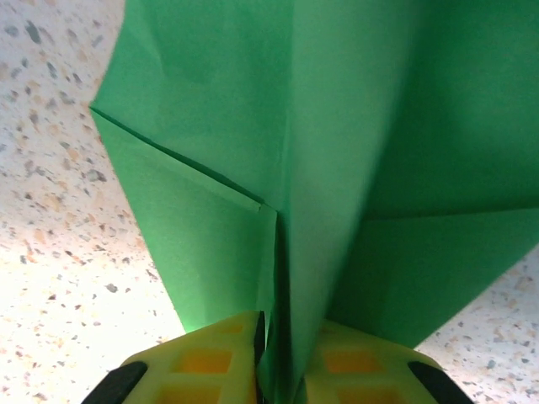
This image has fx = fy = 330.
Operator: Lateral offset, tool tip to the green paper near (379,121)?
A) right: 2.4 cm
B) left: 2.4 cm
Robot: A
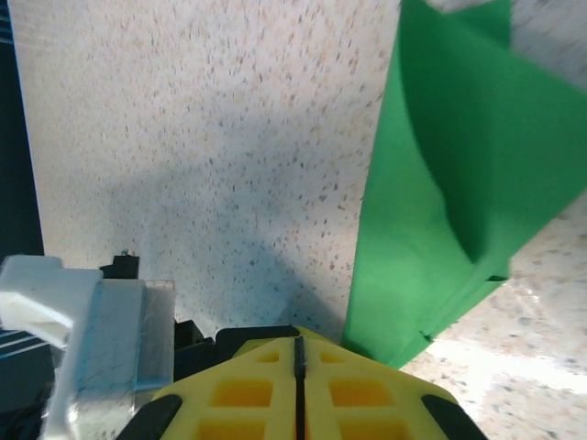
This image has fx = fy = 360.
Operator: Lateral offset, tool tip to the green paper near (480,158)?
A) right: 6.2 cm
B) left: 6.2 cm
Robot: A
